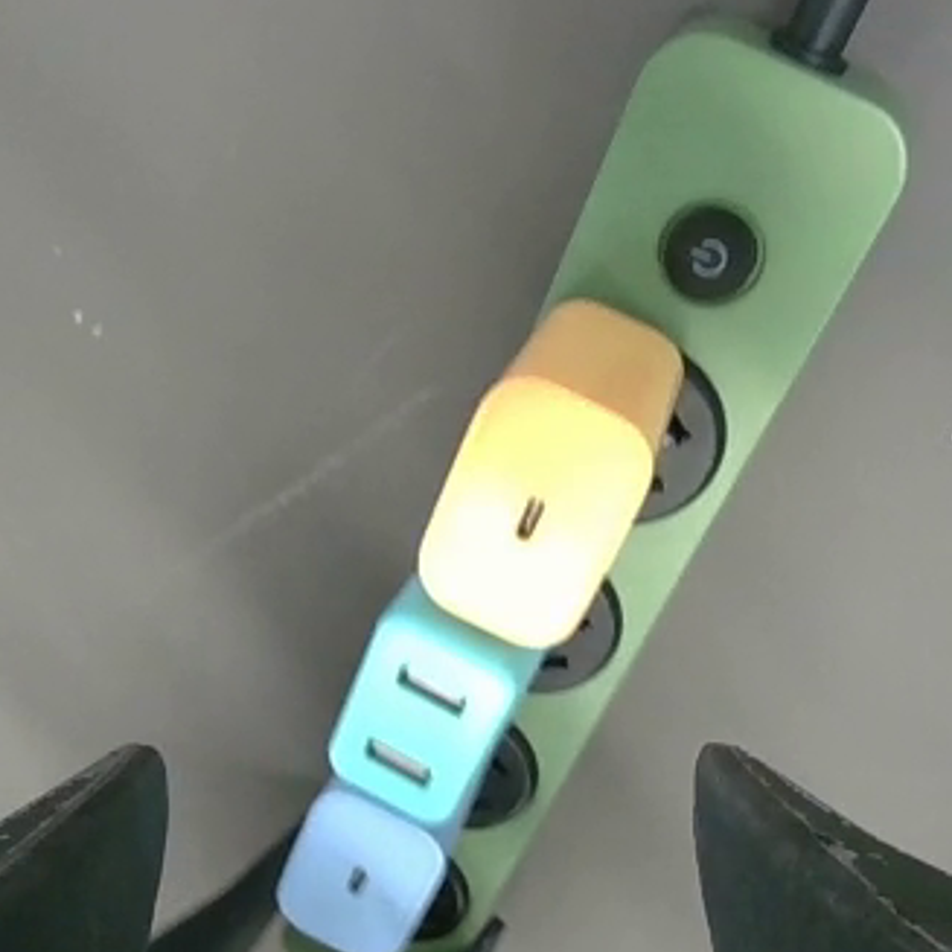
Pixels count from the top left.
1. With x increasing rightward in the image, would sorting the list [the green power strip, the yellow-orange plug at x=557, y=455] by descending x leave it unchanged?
yes
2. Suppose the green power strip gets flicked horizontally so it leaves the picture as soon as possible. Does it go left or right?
right
